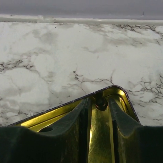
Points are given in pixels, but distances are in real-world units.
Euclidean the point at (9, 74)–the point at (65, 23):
11.3 cm
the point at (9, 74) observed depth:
23.5 cm
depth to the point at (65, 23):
23.8 cm
